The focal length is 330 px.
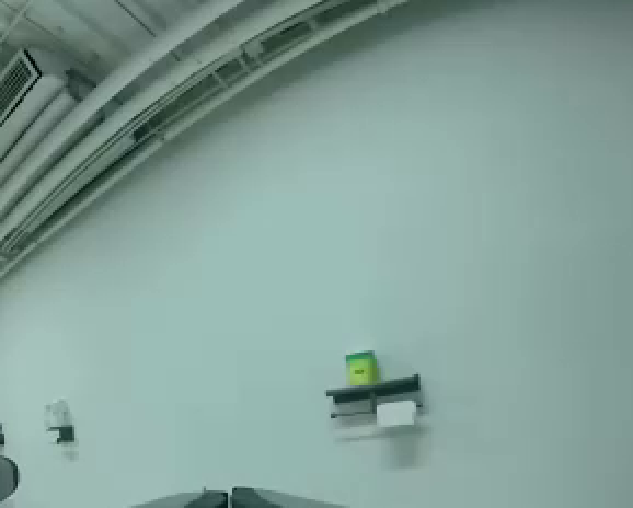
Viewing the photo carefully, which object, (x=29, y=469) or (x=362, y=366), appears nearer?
(x=362, y=366)

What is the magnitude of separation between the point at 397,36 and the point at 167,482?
234.7 cm

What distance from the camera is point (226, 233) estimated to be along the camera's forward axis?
1.471 m

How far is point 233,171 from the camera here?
1.575m

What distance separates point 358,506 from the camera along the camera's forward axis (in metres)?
0.928

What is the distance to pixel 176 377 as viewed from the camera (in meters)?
1.313

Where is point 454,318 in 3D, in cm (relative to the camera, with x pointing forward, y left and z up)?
(106.9, -45.4, -19.6)

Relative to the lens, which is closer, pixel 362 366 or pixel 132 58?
pixel 362 366

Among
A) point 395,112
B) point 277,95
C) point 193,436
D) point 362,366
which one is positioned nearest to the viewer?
point 362,366

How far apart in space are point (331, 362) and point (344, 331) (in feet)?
0.388

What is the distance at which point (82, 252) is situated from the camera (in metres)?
1.845

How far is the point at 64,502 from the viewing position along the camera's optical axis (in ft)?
4.168

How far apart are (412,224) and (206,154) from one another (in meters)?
1.096

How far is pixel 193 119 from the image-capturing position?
1.665 metres

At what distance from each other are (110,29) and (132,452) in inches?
86.58

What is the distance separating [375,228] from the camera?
4.114 ft

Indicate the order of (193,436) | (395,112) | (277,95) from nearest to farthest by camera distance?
(193,436) → (395,112) → (277,95)

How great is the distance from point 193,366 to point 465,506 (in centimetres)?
116.8

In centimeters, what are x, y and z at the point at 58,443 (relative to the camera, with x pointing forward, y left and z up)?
(133.8, 149.9, -108.6)

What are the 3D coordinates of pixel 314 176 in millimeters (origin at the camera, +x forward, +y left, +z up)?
(1411, 5, 324)

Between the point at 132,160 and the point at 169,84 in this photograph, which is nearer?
the point at 169,84

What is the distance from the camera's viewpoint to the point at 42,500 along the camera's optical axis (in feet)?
4.351

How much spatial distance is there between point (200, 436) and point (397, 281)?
39.74 inches
